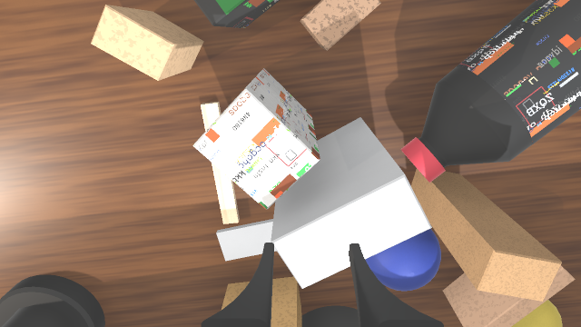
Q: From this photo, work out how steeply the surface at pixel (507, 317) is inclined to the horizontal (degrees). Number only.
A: 1
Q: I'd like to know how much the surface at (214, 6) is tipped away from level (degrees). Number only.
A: 0
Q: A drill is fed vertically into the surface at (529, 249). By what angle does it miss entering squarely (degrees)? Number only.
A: 90
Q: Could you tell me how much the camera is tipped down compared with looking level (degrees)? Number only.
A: 71
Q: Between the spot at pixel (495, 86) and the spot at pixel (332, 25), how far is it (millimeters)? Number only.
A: 100
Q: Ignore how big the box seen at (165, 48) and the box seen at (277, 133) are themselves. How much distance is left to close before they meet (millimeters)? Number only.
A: 37
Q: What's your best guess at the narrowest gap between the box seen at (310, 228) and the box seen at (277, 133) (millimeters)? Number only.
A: 9
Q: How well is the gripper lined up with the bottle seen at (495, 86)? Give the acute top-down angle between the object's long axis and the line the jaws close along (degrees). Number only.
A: 43
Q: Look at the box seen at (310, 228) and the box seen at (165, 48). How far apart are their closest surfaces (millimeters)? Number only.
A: 95
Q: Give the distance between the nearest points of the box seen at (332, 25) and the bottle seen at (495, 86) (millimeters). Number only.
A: 66
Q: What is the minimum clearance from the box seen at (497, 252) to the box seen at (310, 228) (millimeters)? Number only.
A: 33
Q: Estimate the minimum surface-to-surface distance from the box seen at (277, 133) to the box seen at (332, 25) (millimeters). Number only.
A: 39
